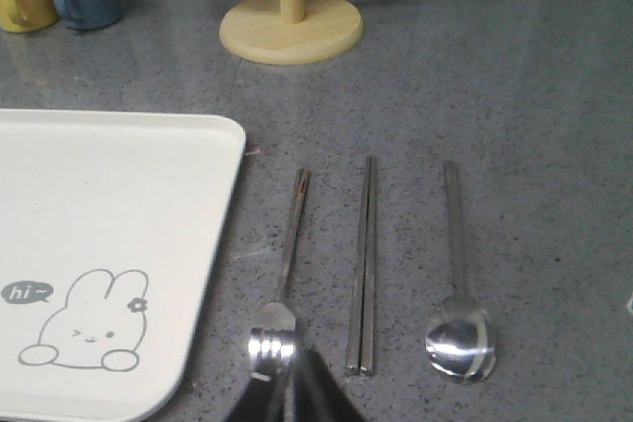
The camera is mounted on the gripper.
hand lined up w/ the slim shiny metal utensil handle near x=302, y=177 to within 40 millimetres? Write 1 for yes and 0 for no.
1

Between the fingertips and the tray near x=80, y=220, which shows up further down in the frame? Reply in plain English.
In the frame, the fingertips appear further down.

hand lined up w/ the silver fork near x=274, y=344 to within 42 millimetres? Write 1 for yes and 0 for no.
0

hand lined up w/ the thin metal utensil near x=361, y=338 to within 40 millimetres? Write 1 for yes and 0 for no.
0

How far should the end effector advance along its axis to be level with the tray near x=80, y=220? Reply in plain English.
It's 256 millimetres.

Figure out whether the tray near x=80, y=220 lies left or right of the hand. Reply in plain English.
Left, as far as I can tell.

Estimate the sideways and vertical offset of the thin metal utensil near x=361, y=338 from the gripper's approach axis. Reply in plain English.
The gripper should go 40 millimetres to the right and 79 millimetres down.

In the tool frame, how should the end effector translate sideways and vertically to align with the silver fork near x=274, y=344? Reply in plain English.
Aligning the claw with the silver fork near x=274, y=344 in the gripper's own frame takes 8 millimetres to the left and 81 millimetres down.

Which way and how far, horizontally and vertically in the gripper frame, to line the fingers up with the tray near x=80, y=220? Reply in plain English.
The alignment correction needed for the tray near x=80, y=220 in the gripper's own frame is 143 millimetres to the left and 41 millimetres down.

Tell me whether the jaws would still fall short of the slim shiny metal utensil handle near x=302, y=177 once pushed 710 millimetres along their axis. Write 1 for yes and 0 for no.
0

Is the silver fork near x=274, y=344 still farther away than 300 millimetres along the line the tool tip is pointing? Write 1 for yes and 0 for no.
0

